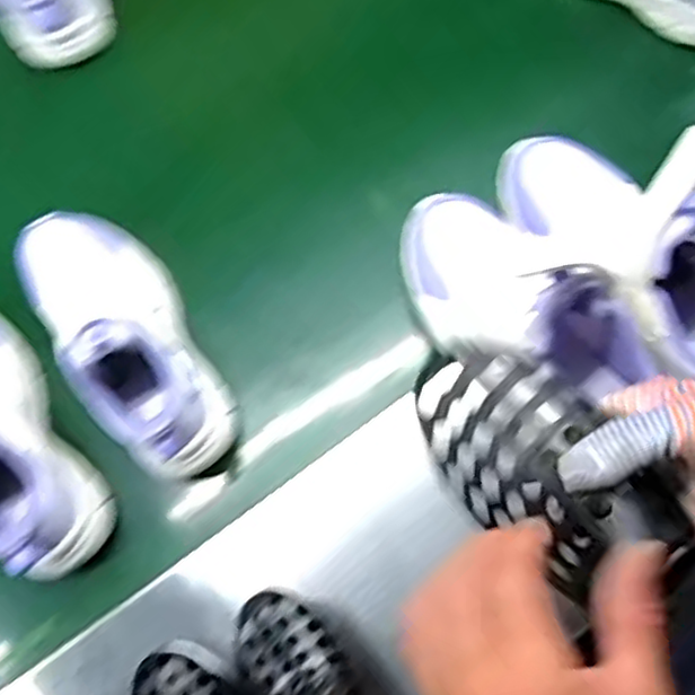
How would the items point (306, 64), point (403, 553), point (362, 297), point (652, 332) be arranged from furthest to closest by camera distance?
point (306, 64) > point (362, 297) > point (403, 553) > point (652, 332)

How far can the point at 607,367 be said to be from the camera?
595mm

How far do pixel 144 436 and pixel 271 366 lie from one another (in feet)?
0.422

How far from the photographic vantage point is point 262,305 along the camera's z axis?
706 mm

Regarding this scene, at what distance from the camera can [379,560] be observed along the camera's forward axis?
629mm

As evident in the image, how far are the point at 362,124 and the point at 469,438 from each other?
1.446 ft

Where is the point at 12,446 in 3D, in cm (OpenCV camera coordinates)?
(-24.3, 7.4, 59.4)

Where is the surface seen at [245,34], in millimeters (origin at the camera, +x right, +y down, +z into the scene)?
(-96, -305, 793)

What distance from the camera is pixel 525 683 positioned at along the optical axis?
30.0 centimetres

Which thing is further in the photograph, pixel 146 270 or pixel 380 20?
pixel 380 20

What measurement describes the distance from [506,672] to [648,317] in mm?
320

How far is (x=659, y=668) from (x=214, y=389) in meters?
0.452

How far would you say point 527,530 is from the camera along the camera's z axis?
33.2 centimetres

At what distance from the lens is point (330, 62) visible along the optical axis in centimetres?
77.3

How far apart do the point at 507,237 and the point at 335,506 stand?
260 millimetres

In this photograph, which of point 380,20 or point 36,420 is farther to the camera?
point 380,20

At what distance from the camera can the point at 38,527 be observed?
0.584m

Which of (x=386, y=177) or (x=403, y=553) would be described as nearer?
(x=403, y=553)

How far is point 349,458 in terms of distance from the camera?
0.636 m

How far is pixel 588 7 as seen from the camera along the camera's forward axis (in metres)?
0.746

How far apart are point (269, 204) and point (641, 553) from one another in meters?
0.522

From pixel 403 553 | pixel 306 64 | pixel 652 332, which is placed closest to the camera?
pixel 652 332

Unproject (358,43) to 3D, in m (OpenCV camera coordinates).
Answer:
(0.013, -0.291, 0.768)
